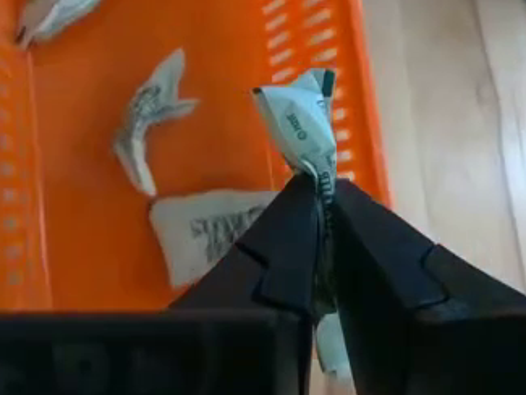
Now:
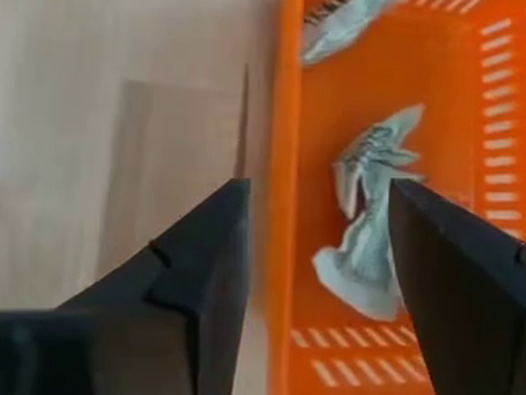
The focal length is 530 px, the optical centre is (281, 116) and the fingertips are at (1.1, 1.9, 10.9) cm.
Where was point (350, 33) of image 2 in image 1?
out of view
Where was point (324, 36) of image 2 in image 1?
[57, 3]
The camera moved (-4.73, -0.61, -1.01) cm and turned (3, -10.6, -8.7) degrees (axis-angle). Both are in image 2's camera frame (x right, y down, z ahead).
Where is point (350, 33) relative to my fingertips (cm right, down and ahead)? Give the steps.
Match in image 1: out of view, so can't triangulate
Depth by eye ≈ 18.7 cm
Right of the camera = (x − centre x) × depth / focal length = (350 − 281) × 18.7 / 530 = 2.4 cm
Down from the camera = (y − centre y) × depth / focal length = (33 − 116) × 18.7 / 530 = -2.9 cm
Offset = (right, down, depth) − fingertips = (2.4, -2.9, 18.7) − (1.1, 1.9, 10.9) = (1.3, -4.8, 7.8) cm
Between the fingers? no
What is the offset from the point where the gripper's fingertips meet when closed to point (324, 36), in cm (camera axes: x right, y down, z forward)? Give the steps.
Match in image 1: (57, 3)
Lens distortion: small
Corrected for the turn = (57, 3) rotated by (-3, 10.6, 8.7) degrees = (183, 14)
Disparity in x = 183 − 324 = -141 px
Pixels from centre = 183 − 281 = -98 px
Depth = (focal length × move right − pixels from centre × move ahead) / disparity = (530 × (-4.73) − (-98) × (-1.01)) / (-141) = (-2506.9 − 98.98) / (-141) = -2605.88 / (-141) = 18.5 cm
Right of the camera = (x − centre x) × depth / focal length = (324 − 281) × 18.5 / 530 = 1.5 cm
Down from the camera = (y − centre y) × depth / focal length = (36 − 116) × 18.5 / 530 = -2.8 cm
Offset = (right, down, depth) − fingertips = (1.5, -2.8, 18.5) − (1.1, 1.9, 10.9) = (0.4, -4.7, 7.6) cm
Between the fingers? no
